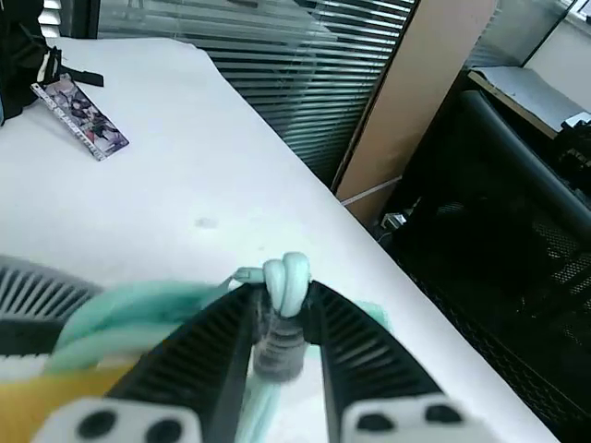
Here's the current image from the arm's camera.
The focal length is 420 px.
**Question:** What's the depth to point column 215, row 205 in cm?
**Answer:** 52.3 centimetres

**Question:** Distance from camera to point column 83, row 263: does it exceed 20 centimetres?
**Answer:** yes

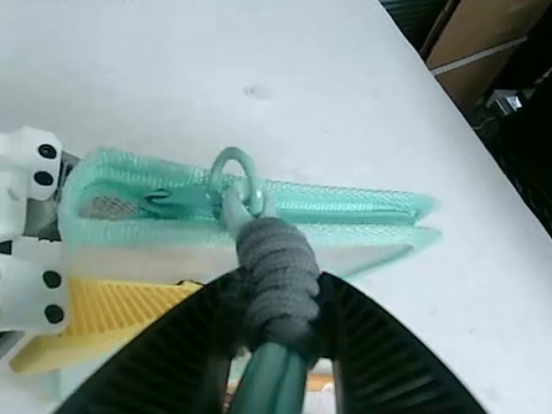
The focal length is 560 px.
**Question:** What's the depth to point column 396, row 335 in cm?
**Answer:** 11.1 centimetres

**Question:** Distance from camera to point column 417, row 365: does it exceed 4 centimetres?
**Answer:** yes

